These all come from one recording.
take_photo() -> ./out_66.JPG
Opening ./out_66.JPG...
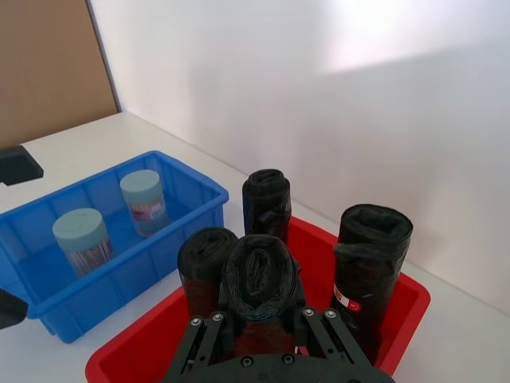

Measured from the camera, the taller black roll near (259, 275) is 14.6 cm away.
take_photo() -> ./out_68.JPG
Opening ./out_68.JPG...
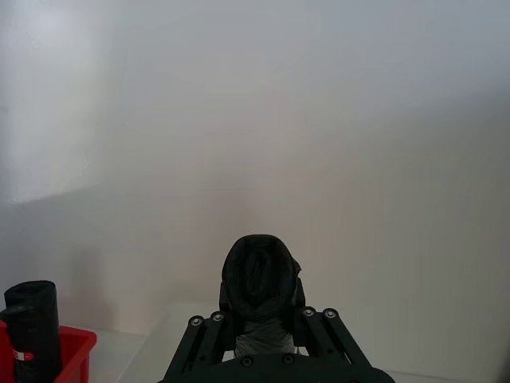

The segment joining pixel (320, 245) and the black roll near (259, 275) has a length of 34.5 cm.
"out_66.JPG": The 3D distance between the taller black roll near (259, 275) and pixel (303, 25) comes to 30.9 cm.
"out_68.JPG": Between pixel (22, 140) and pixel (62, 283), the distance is 23.7 cm.
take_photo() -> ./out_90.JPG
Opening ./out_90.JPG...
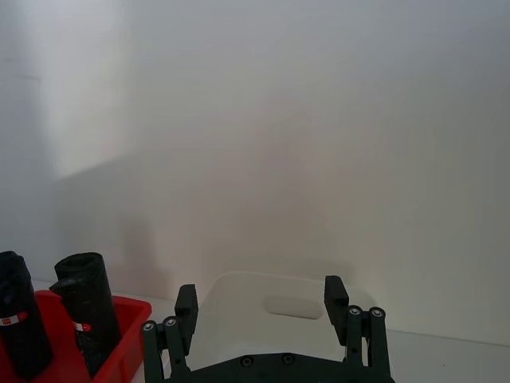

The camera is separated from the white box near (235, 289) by 40.9 cm.
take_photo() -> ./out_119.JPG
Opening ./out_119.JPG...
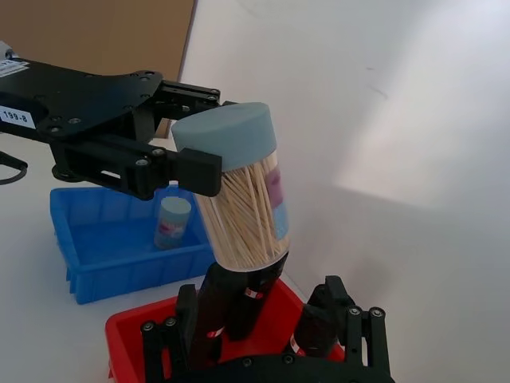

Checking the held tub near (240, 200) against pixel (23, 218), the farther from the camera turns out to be pixel (23, 218).
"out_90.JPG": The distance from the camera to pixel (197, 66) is 39.1 cm.
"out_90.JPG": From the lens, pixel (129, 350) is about 37.1 cm away.
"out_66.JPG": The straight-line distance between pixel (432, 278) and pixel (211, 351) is 34.6 cm.
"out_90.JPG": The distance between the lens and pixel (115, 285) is 54.3 cm.
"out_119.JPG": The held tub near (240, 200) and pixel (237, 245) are 2.7 cm apart.
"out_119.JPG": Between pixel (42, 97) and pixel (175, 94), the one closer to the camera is pixel (42, 97).
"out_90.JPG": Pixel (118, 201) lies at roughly 48.3 cm from the camera.
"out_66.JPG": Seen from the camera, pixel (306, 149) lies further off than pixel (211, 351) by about 31.1 cm.
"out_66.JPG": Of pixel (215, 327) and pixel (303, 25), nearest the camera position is pixel (215, 327).
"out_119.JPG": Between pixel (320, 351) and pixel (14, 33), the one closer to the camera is pixel (320, 351).
